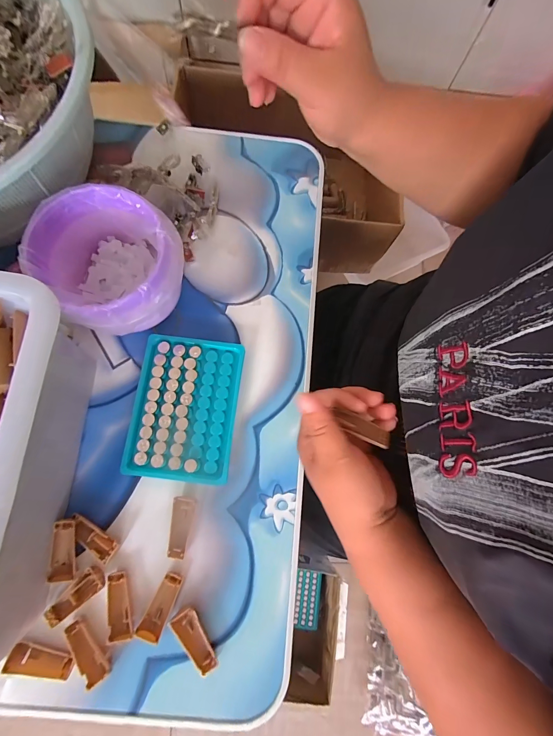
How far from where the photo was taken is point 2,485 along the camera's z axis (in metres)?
0.18

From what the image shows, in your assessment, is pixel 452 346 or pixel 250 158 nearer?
pixel 452 346

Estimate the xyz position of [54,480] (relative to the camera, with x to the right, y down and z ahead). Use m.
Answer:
(-0.195, 0.099, 0.273)

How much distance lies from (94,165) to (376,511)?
0.45m

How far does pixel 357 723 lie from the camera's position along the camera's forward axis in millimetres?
670

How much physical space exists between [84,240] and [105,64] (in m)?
0.89

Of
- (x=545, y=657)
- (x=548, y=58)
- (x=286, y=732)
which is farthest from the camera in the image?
(x=548, y=58)

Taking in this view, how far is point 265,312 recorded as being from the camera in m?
0.33

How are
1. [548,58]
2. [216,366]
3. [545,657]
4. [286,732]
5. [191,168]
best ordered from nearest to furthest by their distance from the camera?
[545,657], [216,366], [191,168], [286,732], [548,58]

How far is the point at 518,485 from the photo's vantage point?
0.546ft

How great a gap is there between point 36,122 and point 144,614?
413 millimetres

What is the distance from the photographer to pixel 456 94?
243mm

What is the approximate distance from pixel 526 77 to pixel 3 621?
1.58 m

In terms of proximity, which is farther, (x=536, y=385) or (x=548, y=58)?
(x=548, y=58)

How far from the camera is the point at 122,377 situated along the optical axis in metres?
0.31

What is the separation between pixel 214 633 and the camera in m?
0.27

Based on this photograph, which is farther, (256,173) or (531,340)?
(256,173)

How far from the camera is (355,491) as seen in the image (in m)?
0.22

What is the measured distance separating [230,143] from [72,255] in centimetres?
23.4

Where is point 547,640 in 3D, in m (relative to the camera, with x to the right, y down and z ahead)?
(0.138, 0.138, 0.158)

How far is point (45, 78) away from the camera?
0.815 feet

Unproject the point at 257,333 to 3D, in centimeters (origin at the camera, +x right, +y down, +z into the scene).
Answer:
(-2.0, -3.6, 32.9)

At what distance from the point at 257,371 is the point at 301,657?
68.7 cm
